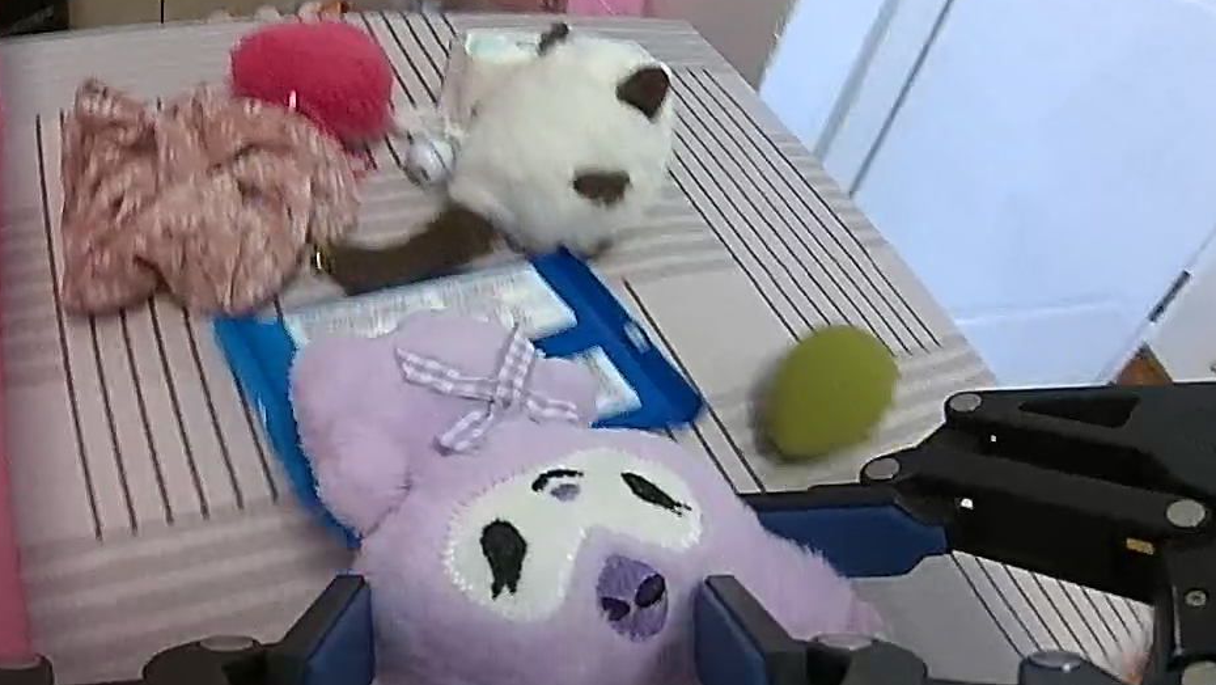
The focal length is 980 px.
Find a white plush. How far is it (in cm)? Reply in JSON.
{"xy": [562, 121], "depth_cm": 31.8}
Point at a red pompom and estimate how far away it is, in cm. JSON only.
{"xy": [321, 67], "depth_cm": 34.7}
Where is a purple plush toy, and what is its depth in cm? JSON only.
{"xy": [539, 553], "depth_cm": 15.4}
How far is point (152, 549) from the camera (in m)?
0.24
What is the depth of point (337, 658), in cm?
12.4
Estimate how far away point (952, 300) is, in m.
1.05
